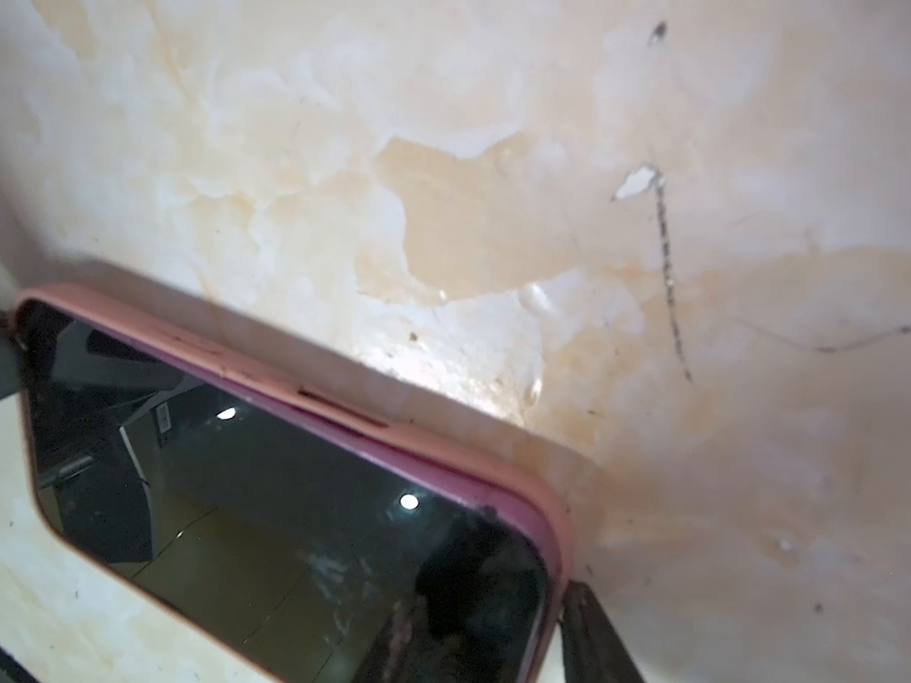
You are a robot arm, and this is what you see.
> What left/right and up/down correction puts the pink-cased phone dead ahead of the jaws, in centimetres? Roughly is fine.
left 0; up 2
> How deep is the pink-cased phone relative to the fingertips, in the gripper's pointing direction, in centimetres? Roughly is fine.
1
